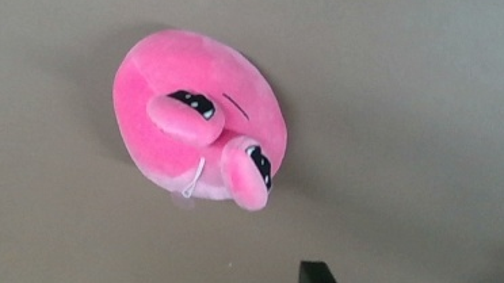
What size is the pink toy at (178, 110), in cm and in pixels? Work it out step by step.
True span: about 17.5 cm
Opposite edges: (114, 86), (283, 150)
Span in the image = sqrt((283 - 114)^2 + (150 - 86)^2) = 181 px
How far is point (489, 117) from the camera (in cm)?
55.1
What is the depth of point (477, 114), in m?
0.55
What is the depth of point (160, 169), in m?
0.48
